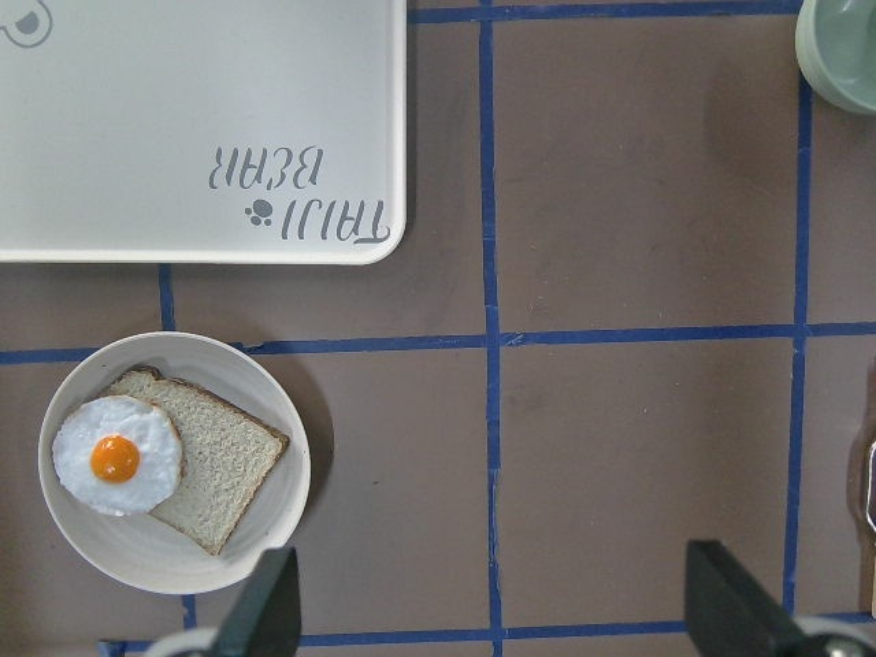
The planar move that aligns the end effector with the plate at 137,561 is 24.4 centimeters left and 15.5 centimeters down.
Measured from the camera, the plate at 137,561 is 48.4 centimeters away.
